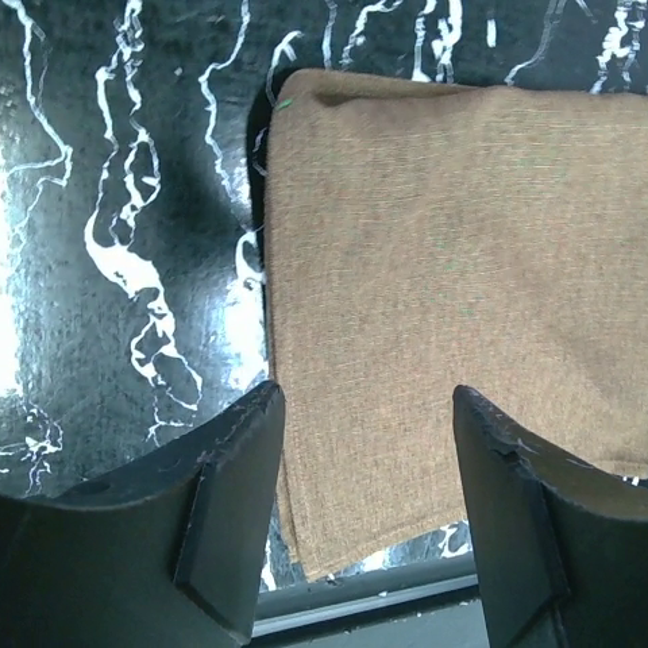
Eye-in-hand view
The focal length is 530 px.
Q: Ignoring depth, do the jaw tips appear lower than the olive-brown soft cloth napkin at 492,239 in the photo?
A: Yes
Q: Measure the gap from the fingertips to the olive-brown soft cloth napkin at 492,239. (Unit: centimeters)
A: Around 13.0 centimeters
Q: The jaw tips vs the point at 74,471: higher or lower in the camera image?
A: Higher
